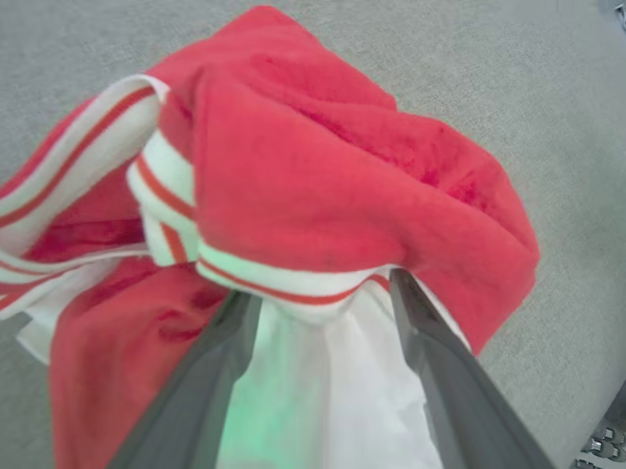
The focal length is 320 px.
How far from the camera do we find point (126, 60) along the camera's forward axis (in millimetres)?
182

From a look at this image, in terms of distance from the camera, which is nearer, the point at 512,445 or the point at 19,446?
the point at 512,445

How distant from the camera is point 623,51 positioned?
32.7cm

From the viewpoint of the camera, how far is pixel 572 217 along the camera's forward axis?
0.233 m

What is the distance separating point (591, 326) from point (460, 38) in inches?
9.68

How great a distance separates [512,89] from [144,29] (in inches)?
10.74

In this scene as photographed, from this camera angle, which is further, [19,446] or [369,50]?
[369,50]

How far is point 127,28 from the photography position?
0.620 feet

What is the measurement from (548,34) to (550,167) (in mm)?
163

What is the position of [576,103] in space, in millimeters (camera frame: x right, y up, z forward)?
(241, 120, 270)

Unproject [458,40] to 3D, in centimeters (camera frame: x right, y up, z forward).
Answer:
(12.0, 16.0, 25.0)

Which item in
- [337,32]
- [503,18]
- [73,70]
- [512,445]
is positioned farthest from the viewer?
[503,18]

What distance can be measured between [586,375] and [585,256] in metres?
0.085

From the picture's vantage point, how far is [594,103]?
0.278m

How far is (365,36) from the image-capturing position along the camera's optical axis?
0.226 meters

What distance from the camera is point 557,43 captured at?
0.954ft

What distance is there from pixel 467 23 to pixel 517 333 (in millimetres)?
254

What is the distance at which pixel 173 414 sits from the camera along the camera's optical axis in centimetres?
6.1

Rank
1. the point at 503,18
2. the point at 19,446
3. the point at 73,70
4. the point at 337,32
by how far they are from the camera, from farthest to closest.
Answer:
1. the point at 503,18
2. the point at 337,32
3. the point at 73,70
4. the point at 19,446

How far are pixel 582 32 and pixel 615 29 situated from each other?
0.078m

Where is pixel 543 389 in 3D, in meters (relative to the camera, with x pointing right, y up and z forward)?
(0.148, -0.100, 0.196)

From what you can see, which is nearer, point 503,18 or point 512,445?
point 512,445

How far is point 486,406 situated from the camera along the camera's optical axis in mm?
60
